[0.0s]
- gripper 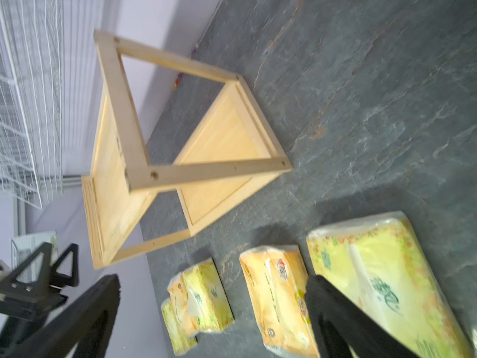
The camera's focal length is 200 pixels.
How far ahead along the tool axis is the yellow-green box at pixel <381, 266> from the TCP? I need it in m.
0.072m
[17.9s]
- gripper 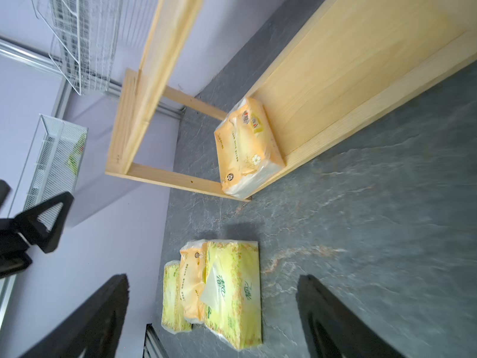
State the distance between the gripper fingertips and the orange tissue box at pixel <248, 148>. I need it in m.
0.207m
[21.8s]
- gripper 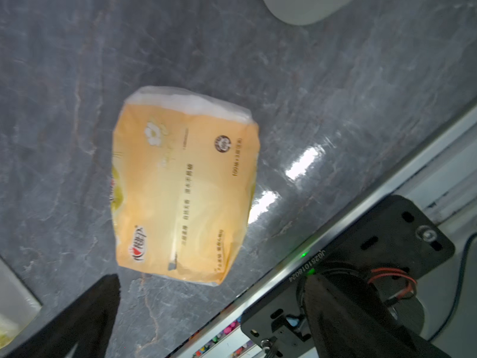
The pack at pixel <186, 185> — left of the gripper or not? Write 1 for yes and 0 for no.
1
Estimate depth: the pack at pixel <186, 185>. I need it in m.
0.145m
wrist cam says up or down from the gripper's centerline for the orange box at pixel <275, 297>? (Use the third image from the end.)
Down
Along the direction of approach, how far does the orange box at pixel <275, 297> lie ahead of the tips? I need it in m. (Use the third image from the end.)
0.123m
